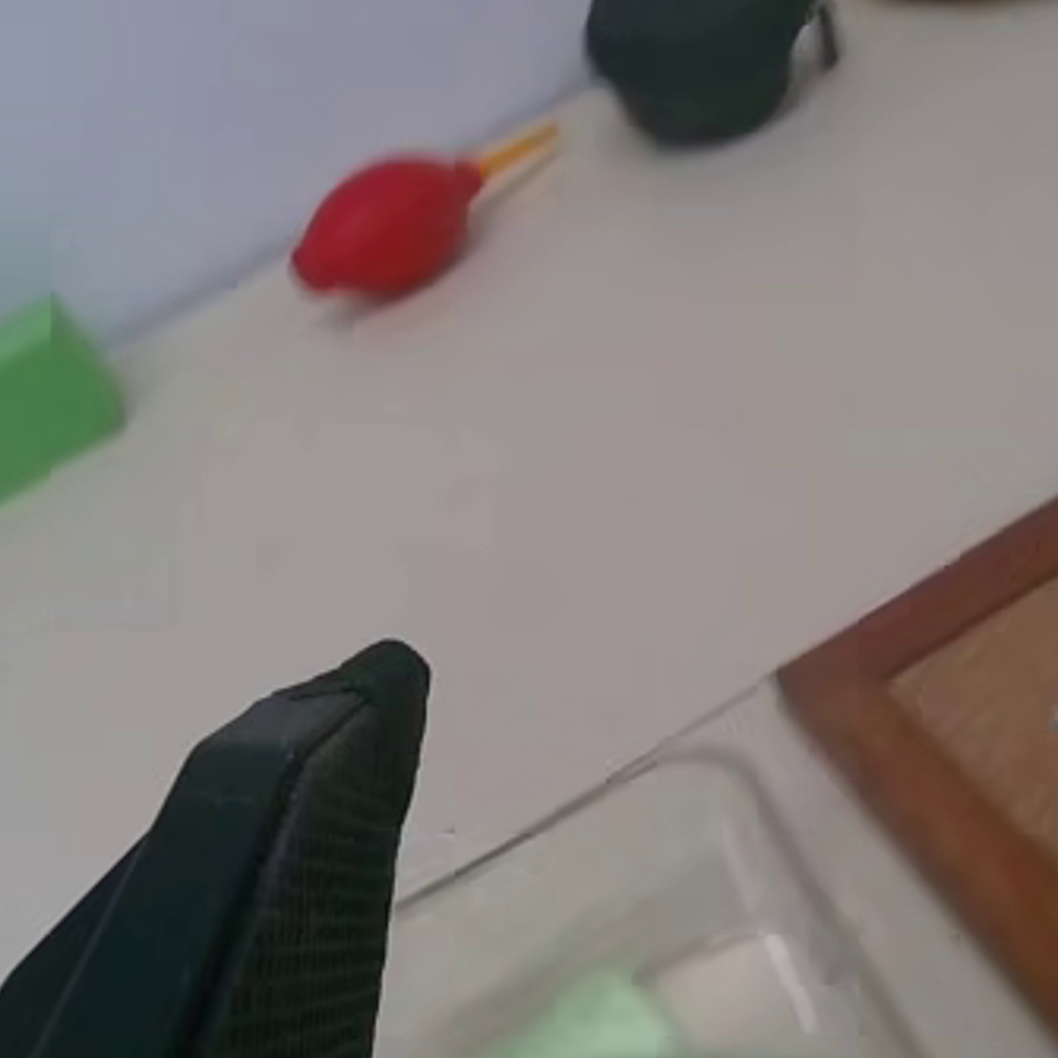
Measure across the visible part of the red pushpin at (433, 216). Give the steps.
Actual span: about 4.0 cm
Edges: (405, 159), (453, 255)
Span in the image = sqrt((453 - 405)^2 + (255 - 159)^2) = 107 px
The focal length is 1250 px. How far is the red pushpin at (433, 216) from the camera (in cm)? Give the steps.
Distance from the camera = focal length * actual span / span in the image = 1250 * 4.0 / 107 = 46.7 cm
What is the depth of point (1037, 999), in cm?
21.0
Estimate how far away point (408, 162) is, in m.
0.480
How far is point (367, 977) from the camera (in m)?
0.088
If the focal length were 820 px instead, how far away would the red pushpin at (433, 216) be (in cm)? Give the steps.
Distance from the camera = focal length * actual span / span in the image = 820 * 4.0 / 107 = 30.7 cm
